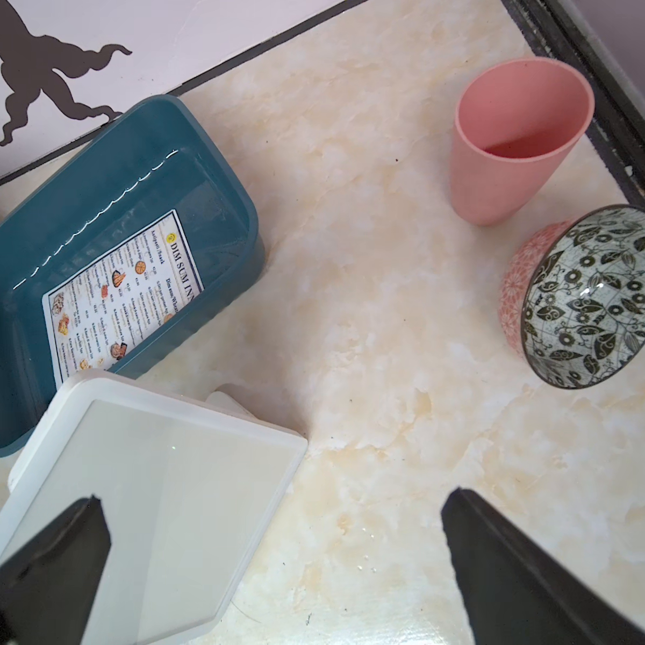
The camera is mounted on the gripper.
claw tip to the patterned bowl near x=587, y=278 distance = 317 mm
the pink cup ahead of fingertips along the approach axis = 242 mm
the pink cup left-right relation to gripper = right
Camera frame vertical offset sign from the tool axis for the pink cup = up
